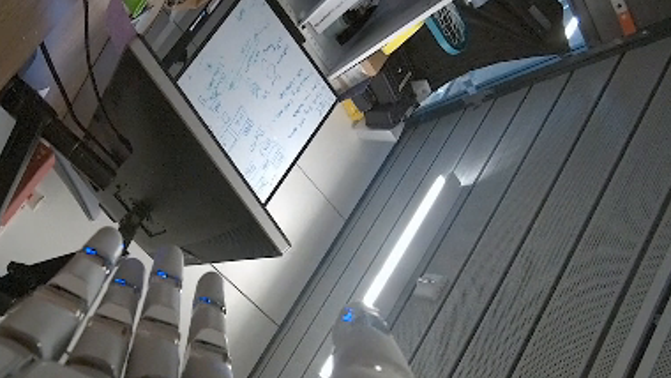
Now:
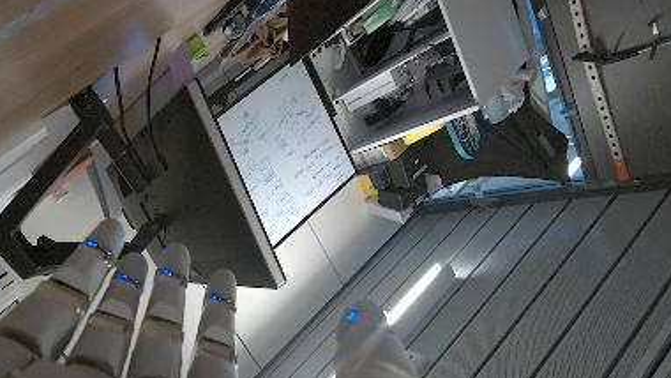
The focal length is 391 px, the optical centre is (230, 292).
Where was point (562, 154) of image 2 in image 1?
[557, 22]
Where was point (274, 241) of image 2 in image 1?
[265, 196]
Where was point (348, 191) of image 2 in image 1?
[333, 121]
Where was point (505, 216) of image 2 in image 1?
[504, 106]
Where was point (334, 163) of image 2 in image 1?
[313, 94]
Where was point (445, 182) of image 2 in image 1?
[434, 86]
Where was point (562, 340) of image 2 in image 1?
[588, 226]
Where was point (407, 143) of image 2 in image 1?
[386, 53]
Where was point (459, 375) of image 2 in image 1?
[484, 287]
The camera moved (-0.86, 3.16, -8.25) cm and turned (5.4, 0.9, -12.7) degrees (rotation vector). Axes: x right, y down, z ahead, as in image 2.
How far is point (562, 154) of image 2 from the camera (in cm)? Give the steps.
Match in image 1: (557, 22)
Lens distortion: small, but non-square pixels can throw off triangulation
Depth by eye: about 216.5 cm
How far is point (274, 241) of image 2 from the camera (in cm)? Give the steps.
Match in image 1: (265, 196)
Lens distortion: small, but non-square pixels can throw off triangulation
Depth by eye: about 241.3 cm
